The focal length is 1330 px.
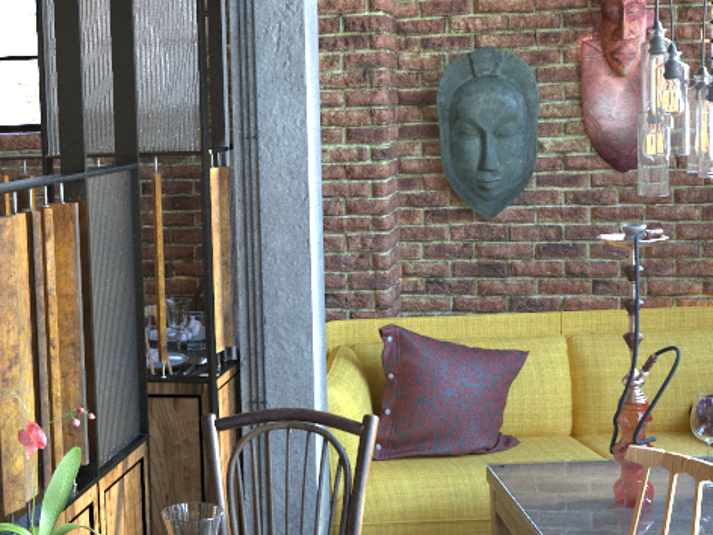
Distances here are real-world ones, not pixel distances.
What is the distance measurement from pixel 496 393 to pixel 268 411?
1.80 meters

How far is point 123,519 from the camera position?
2.76 m

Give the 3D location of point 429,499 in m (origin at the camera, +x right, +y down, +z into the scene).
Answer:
(0.22, 0.70, 4.08)

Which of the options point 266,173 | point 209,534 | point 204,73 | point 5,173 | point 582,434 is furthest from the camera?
point 5,173

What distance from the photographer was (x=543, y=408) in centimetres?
464

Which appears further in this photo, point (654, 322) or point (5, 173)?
point (5, 173)

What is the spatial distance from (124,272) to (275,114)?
3.14ft

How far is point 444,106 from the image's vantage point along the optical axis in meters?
4.97

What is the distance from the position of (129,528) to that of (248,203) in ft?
3.72

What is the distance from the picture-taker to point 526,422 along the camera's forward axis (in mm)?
4647

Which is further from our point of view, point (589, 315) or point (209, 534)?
point (589, 315)

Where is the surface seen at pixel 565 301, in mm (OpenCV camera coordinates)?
(768, 124, 5074)

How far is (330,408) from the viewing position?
13.1 ft

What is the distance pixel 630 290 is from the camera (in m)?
3.41

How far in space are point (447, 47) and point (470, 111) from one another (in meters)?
0.28

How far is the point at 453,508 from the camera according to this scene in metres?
4.09

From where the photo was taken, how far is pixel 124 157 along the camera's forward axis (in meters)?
2.83

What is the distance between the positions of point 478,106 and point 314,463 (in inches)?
68.4

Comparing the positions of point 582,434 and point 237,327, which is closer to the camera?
point 237,327

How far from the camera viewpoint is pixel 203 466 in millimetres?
3488

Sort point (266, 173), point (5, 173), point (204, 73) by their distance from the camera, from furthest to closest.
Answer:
point (5, 173), point (266, 173), point (204, 73)

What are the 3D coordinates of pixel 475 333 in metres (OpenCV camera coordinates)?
(0.41, 0.23, 4.82)

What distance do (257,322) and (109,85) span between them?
2.55ft
